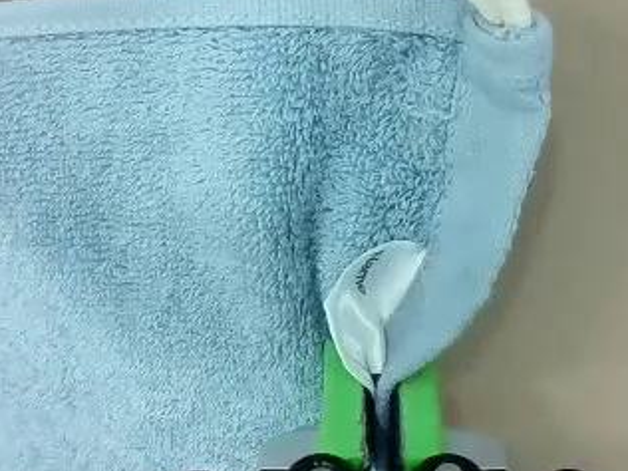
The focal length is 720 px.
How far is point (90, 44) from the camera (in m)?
0.141
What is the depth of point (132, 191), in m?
0.140
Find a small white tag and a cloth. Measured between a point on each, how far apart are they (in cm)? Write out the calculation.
Small white tag: at (376, 291), depth ≈ 13.0 cm
Cloth: at (66, 249), depth ≈ 14.3 cm
Difference in the image plane ≈ 6.5 cm
Depth difference = 14.3 − 13.0 = 1.3 cm
Total distance = √(difference in the image plane² + depth difference²) = √(6.5² + 1.3²) = 6.6 cm
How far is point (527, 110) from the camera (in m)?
0.121
